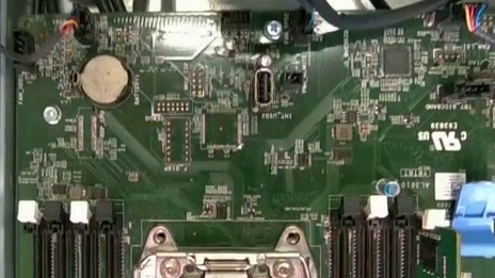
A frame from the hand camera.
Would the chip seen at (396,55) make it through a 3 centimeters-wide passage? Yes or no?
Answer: yes
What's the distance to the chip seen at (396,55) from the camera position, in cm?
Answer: That's 17.8 centimeters.
